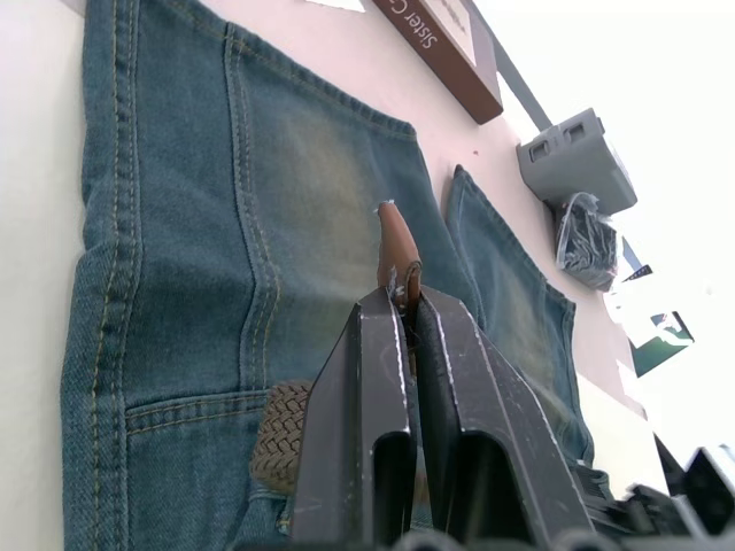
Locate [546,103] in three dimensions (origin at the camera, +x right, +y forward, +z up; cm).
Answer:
(33.4, 83.1, 31.4)

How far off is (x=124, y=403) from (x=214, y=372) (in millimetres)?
38

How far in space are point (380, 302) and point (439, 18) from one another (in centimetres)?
49.2

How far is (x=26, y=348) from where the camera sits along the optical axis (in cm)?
15.5

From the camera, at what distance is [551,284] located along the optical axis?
594 mm

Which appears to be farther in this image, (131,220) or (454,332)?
(131,220)

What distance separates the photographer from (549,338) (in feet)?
1.655

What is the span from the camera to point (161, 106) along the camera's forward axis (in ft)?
0.729

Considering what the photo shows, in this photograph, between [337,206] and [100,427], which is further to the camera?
[337,206]

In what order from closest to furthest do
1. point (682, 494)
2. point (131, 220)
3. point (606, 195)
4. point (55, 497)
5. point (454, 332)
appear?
point (454, 332), point (55, 497), point (131, 220), point (682, 494), point (606, 195)

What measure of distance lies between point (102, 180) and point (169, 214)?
2.9 cm

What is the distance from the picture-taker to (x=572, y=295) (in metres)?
0.648

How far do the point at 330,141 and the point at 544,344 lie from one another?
325 millimetres

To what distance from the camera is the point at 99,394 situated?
158mm

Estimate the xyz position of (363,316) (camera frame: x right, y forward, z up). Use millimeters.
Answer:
(0, 78, -7)

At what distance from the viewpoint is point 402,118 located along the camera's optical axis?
1.418ft

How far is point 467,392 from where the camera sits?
6.3cm

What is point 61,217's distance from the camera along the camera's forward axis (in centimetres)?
17.8

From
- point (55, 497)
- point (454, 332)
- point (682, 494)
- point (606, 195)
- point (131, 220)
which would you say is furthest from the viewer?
point (606, 195)

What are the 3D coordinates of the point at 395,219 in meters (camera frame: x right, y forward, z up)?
(0.007, 0.100, 0.012)

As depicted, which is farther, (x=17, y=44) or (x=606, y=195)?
(x=606, y=195)

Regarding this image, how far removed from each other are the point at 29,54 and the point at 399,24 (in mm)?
371

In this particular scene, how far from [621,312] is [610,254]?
0.151 metres
